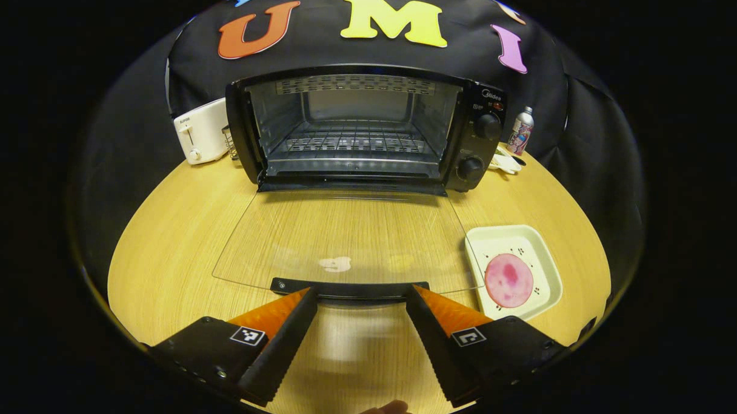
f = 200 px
Along the camera's viewing axis, the food at (508, 280) is 0.160 metres out.
The camera's distance to the little bottle at (520, 131) is greater than its distance to pixel (246, 244) by 0.183 metres.
Looking through the camera, pixel (447, 147) is about 0.217 metres away.
The depth of the dark handle at (350, 287) is 0.158 metres.
The z-distance from the camera to pixel (474, 126) is 0.178 metres.
Between pixel (307, 153) and pixel (310, 346), the one lying at greater depth is pixel (307, 153).
